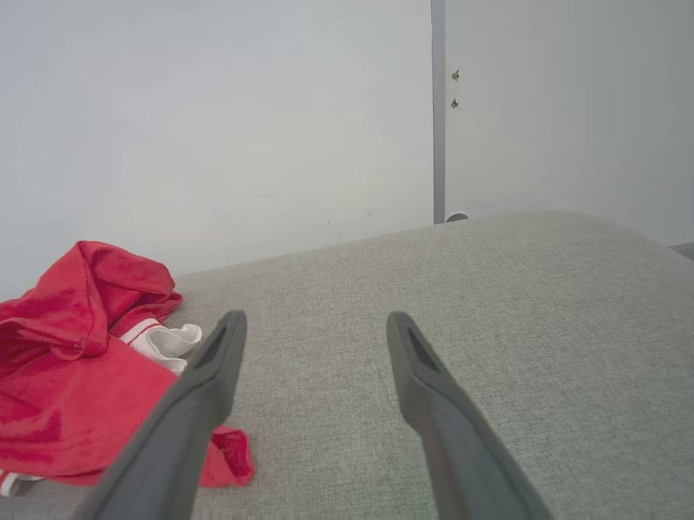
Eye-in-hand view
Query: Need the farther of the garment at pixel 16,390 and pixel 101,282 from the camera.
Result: pixel 101,282
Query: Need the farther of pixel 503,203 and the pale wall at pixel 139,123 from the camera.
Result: pixel 503,203
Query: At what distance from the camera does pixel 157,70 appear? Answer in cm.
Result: 41.7 centimeters
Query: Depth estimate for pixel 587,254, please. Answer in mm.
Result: 313 millimeters
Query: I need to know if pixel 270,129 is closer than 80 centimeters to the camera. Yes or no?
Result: yes
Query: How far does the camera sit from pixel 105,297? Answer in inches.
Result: 9.2 inches
